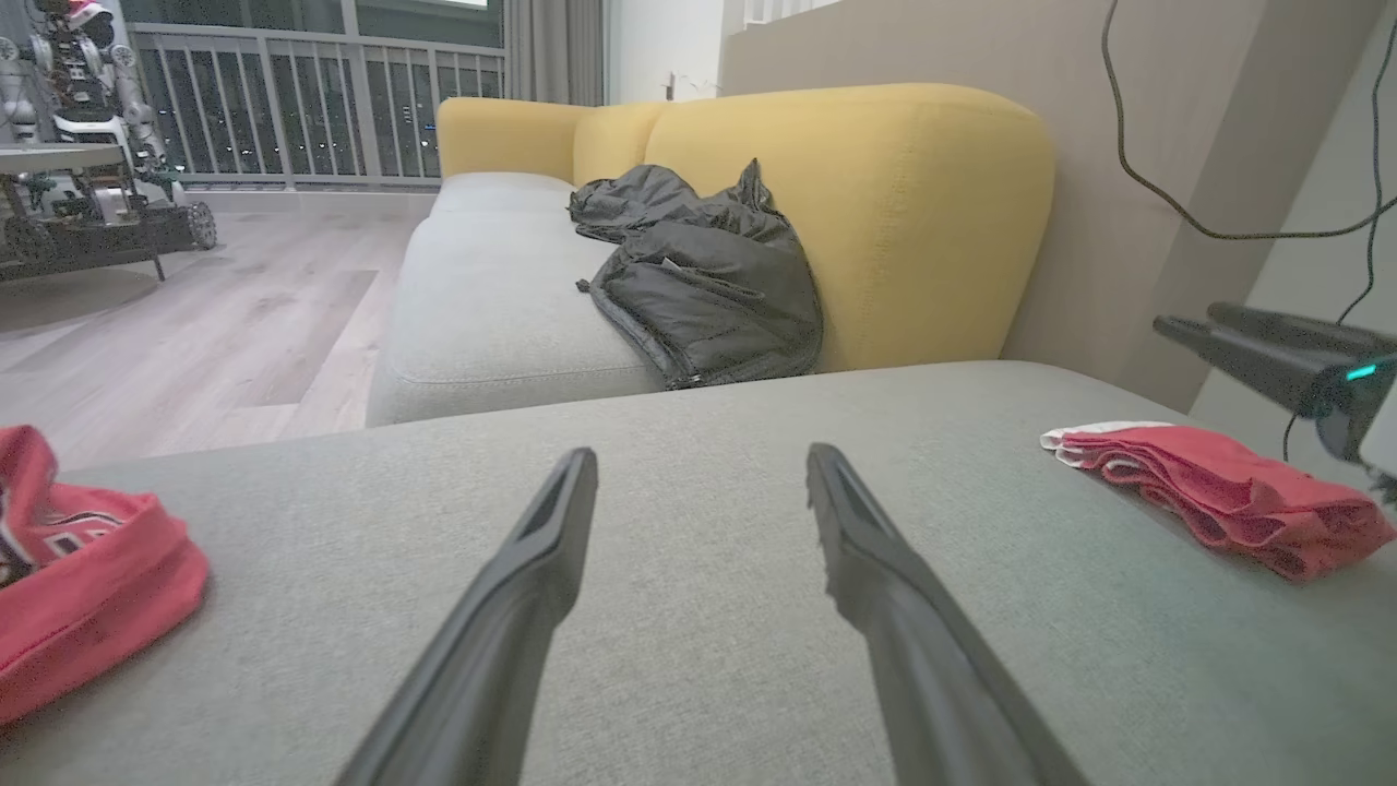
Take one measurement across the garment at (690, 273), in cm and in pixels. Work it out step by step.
True span ≈ 31.4 cm
Edge pixels: (581, 288), (806, 258)
Apparent span = √((806 − 581)² + (288 − 258)²) = 227 px
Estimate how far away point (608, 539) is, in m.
0.291
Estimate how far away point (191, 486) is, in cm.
32.3
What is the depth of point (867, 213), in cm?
69.6
